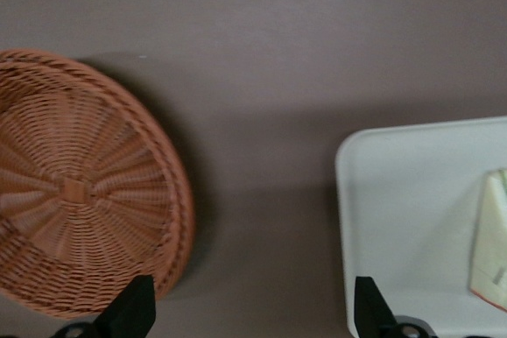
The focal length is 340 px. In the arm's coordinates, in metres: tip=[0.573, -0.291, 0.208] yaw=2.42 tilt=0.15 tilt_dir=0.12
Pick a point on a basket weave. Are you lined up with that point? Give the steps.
Basket weave: pixel (96, 201)
Spot straight below the gripper: (289, 166)
Error right in the image: about -0.217 m
Error up in the image: about -0.042 m
Image right, in the arm's axes = (cos(yaw), sin(yaw)) = (cos(2.42), sin(2.42)) = (-0.751, 0.661)
Image up, in the arm's axes = (-sin(yaw), cos(yaw)) = (-0.661, -0.751)
Move = error right * image right + error up * image up = -0.217 * (-0.751, 0.661) + (-0.042) * (-0.661, -0.751) = (0.191, -0.112) m
New position = tip + move = (0.573, -0.291) + (0.191, -0.112) = (0.764, -0.403) m
Length of the move = sqrt(0.191^2 + (-0.112)^2) = 0.221 m
Lined up (within 0.02 m)? 0.221 >= 0.02, so no
